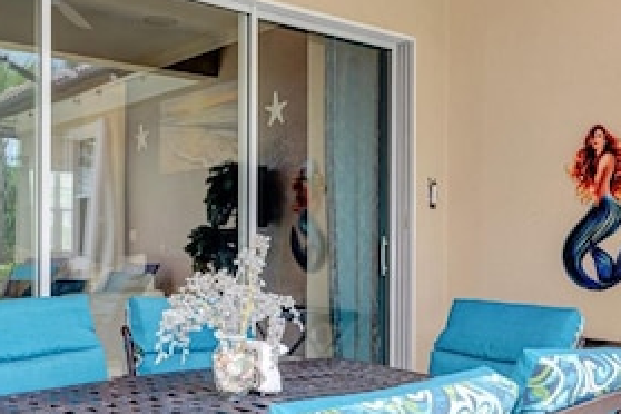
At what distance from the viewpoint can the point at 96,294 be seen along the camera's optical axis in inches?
143

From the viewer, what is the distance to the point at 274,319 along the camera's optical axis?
2389 millimetres

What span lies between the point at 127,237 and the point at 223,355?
1.69 metres

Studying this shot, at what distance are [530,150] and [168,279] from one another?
94.4 inches

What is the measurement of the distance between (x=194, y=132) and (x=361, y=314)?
5.48 ft

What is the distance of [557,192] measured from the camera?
453 centimetres

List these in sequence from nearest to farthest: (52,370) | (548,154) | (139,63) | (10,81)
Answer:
1. (52,370)
2. (10,81)
3. (139,63)
4. (548,154)

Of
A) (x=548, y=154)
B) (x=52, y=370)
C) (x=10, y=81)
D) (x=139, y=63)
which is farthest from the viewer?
(x=548, y=154)

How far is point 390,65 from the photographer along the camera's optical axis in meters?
5.07

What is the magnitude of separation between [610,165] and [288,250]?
6.29 ft

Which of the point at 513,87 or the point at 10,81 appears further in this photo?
the point at 513,87

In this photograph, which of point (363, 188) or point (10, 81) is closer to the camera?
point (10, 81)

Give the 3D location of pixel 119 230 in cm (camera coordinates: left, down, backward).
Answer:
(100, 12, -375)

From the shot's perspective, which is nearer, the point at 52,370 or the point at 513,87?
the point at 52,370

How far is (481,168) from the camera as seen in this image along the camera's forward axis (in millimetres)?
4940

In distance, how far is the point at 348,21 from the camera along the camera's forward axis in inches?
182

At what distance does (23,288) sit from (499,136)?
3099 mm

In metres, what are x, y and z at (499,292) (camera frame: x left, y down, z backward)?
(-1.22, 0.56, -4.79)

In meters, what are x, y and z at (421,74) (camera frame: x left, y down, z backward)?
(-0.75, -0.89, -5.06)

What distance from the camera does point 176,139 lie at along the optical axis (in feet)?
13.5

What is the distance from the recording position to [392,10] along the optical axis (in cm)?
489

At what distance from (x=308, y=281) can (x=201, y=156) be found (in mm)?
1064

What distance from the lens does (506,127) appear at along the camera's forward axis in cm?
482
